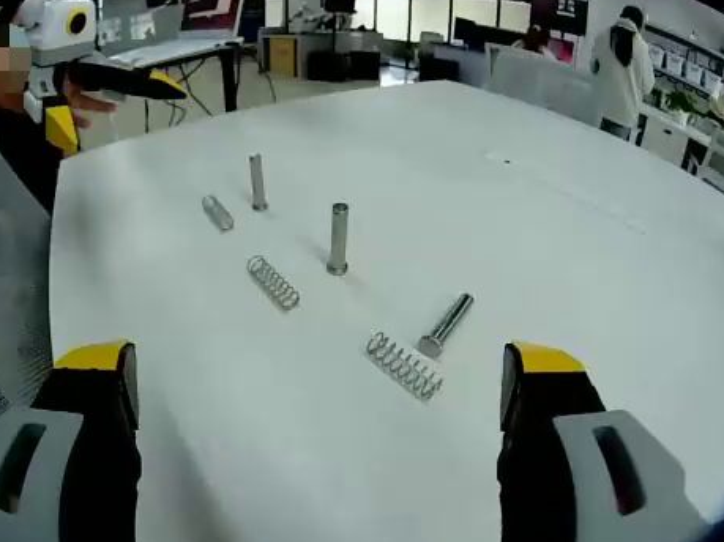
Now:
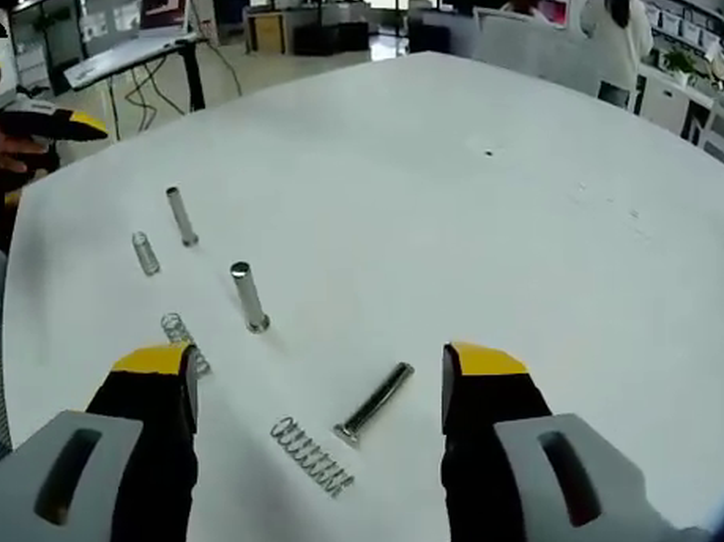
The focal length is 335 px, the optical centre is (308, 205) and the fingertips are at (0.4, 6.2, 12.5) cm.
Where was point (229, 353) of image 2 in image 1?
[315, 289]
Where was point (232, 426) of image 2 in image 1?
[328, 344]
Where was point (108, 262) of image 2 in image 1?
[177, 220]
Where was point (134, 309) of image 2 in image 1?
[214, 256]
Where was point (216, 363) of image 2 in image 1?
[304, 296]
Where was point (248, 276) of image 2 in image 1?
[345, 216]
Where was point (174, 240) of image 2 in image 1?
[244, 205]
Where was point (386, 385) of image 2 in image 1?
[455, 310]
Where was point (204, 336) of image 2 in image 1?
[291, 275]
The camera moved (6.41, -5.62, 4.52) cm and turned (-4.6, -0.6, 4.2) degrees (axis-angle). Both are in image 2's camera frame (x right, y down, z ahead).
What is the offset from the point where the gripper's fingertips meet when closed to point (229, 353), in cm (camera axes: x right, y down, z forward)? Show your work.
In image 1: (315, 289)
Lens distortion: too large to triangulate
Estimated depth ≈ 20.2 cm
Right of the camera ≈ -5.2 cm
Down from the camera ≈ 9.8 cm
Offset = (right, down, depth) - fingertips = (-5.2, 9.8, 20.2) - (0.4, 6.2, 12.5) = (-5.6, 3.6, 7.7) cm
Between the fingers? no
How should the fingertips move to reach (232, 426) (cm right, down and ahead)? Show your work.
In image 1: (328, 344)
Lens distortion: too large to triangulate
Estimated depth ≈ 16.0 cm
Right of the camera ≈ -4.4 cm
Down from the camera ≈ 12.8 cm
Offset = (right, down, depth) - fingertips = (-4.4, 12.8, 16.0) - (0.4, 6.2, 12.5) = (-4.8, 6.6, 3.5) cm
Between the fingers? no
